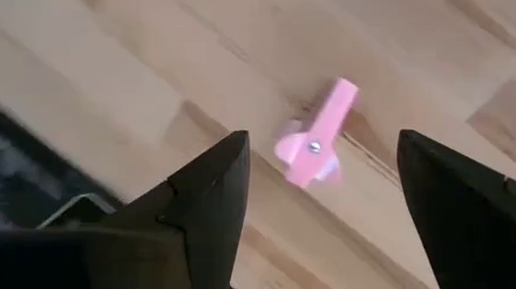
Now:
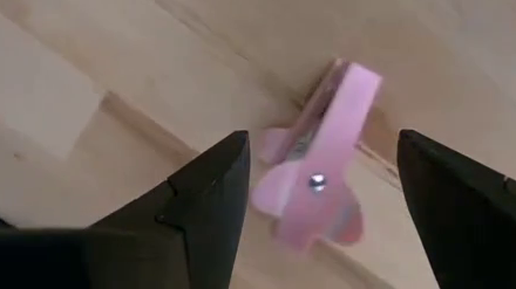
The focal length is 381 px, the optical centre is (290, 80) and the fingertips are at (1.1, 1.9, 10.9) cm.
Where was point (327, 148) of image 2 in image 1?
[321, 127]
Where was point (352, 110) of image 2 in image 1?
[338, 106]
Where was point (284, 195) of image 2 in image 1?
[294, 152]
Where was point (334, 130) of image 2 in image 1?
[327, 117]
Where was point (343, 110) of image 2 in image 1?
[332, 106]
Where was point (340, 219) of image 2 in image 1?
[327, 169]
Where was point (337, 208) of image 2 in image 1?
[325, 162]
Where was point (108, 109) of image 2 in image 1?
[186, 111]
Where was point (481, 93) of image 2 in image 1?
[424, 101]
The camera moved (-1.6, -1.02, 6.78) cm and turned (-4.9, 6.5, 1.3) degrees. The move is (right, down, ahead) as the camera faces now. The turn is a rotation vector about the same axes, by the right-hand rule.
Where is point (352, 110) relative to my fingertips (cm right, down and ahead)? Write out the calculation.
Match in image 1: (338, 106)
Lens distortion: small
With the camera's turn undone = (338, 106) rotated by (4.9, -6.5, -1.3) degrees = (295, 73)
Parallax in x = 295 - 352 = -57 px
Pixels from centre = 295 - 290 = 5 px
Depth = (focal length · move right - pixels from centre · move ahead) / parallax = (381 · (-1.6) - 5 · 6.78) / (-57) = (-609.6 - 33.9) / (-57) = -643.5 / (-57) = 11.3 cm
Right of the camera = (x - centre x) · depth / focal length = (352 - 290) · 11.3 / 381 = 1.8 cm
Down from the camera = (y - centre y) · depth / focal length = (110 - 80) · 11.3 / 381 = 0.9 cm
From the fingertips = (right, down, depth) - fingertips = (1.8, 0.9, 11.3) - (1.1, 1.9, 10.9) = (0.7, -1.0, 0.4) cm
Is that point where the fingertips would close? maybe
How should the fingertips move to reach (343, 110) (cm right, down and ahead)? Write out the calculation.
Match in image 1: (332, 106)
Lens distortion: small
With the camera's turn undone = (332, 106) rotated by (4.9, -6.5, -1.3) degrees = (289, 73)
Parallax in x = 289 - 343 = -54 px
Pixels from centre = 289 - 290 = -1 px
Depth = (focal length · move right - pixels from centre · move ahead) / parallax = (381 · (-1.6) - (-1) · 6.78) / (-54) = (-609.6 - (-6.78)) / (-54) = -602.82 / (-54) = 11.2 cm
Right of the camera = (x - centre x) · depth / focal length = (343 - 290) · 11.2 / 381 = 1.6 cm
Down from the camera = (y - centre y) · depth / focal length = (110 - 80) · 11.2 / 381 = 0.9 cm
From the fingertips = (right, down, depth) - fingertips = (1.6, 0.9, 11.2) - (1.1, 1.9, 10.9) = (0.5, -1.0, 0.3) cm
Is that point where the fingertips would close? maybe
